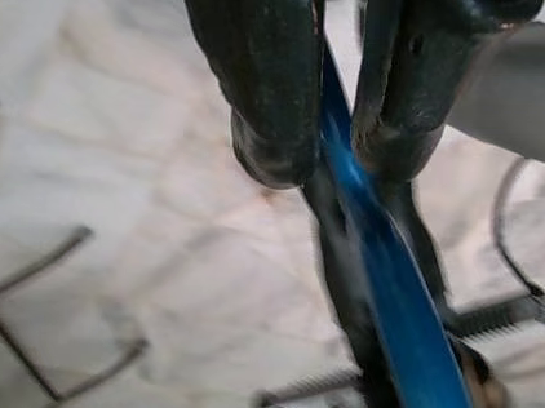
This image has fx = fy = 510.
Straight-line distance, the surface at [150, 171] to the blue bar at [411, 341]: 38 inches.
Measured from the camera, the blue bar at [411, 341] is 4 inches away.
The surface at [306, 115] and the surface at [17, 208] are 44 inches apart.
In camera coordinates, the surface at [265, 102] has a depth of 3 inches.
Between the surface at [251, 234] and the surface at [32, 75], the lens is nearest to the surface at [32, 75].
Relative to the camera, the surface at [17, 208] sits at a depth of 42 inches.
